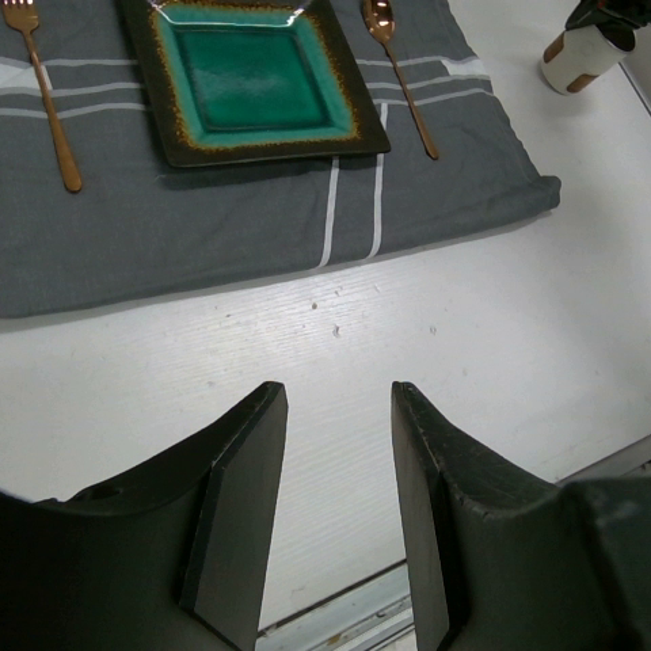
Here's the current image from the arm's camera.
claw tip to the teal plate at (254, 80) distance	430 mm
